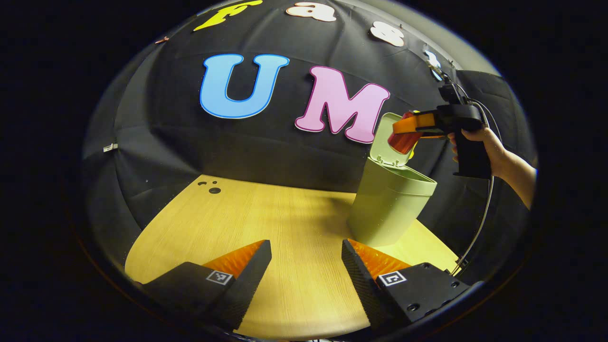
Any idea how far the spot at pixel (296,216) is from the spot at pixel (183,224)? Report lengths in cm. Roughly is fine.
41 centimeters
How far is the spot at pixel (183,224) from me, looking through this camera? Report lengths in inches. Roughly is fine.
14 inches
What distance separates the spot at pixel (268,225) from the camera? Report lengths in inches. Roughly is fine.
19 inches
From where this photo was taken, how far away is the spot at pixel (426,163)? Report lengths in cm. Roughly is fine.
69 centimeters
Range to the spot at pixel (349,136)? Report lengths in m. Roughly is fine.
0.60 meters
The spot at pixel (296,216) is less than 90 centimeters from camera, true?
yep
